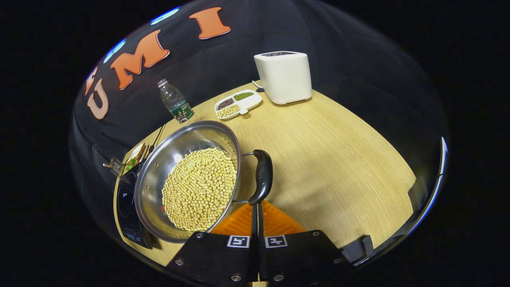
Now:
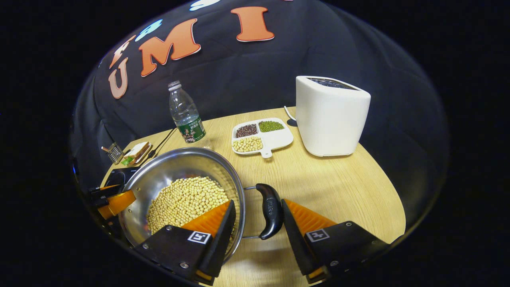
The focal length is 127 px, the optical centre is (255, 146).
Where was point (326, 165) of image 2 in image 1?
[291, 109]
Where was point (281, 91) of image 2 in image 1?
[247, 70]
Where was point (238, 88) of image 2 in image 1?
[209, 76]
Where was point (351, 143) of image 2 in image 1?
[304, 89]
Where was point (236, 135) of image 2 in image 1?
[218, 109]
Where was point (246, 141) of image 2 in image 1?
[226, 109]
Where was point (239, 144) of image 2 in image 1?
[222, 112]
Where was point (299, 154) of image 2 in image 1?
[269, 107]
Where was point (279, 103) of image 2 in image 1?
[247, 79]
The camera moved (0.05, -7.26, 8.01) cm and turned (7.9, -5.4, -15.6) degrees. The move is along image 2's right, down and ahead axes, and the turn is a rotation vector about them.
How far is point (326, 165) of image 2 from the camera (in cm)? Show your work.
In image 1: (291, 109)
Lens distortion: too large to triangulate
Estimated depth ≈ 21.3 cm
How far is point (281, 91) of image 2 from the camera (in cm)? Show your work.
In image 1: (247, 70)
Lens distortion: too large to triangulate
Estimated depth ≈ 53.1 cm
